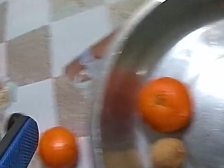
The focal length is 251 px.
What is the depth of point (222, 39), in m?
0.203
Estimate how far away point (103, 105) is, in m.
0.181
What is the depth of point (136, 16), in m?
0.197
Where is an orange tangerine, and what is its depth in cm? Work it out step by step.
Location: (163, 103)
Endpoints: (160, 78), (169, 133)
Size in pixels = √((169 − 160)² + (133 − 78)²) = 56 px
Physical size ≈ 4.0 cm
Distance from the camera = focal length × physical size / size in pixels = 251 × 4.0 / 56 = 17.9 cm
